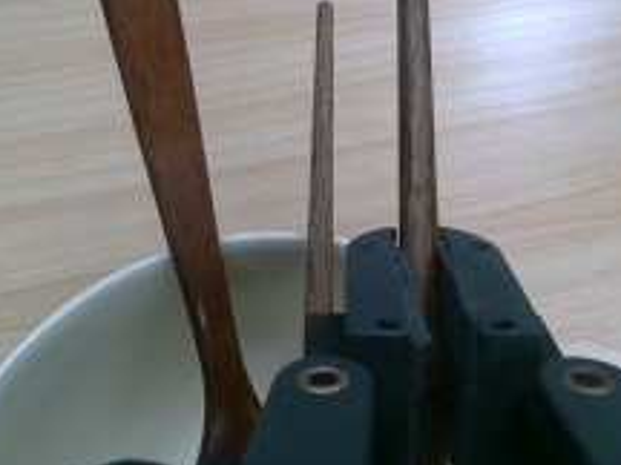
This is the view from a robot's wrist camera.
What distance is the spot at pixel (90, 386) from the camera at?
A. 137 mm B. 46 mm C. 66 mm D. 96 mm
A
The spot at pixel (133, 285) is how far from the camera?
A. 136 mm B. 77 mm
A
Of the spot at pixel (90, 400) and the spot at pixel (283, 90), is the latter farther from the camera?
A. No B. Yes
B
Ranking the spot at pixel (61, 216) and the spot at pixel (191, 225) by distance from the camera, which comes out farther?
A. the spot at pixel (191, 225) B. the spot at pixel (61, 216)
B
What distance separates the spot at pixel (271, 279) from the camera?
A. 862 mm B. 476 mm C. 262 mm D. 145 mm
D
Quick check: how far is the spot at pixel (283, 90) from the spot at pixel (90, 400)?
A. 76 mm B. 166 mm C. 364 mm
B
Estimate the real-world distance between the spot at pixel (61, 216) and the spot at pixel (191, 225).
A. 192 mm B. 115 mm
B
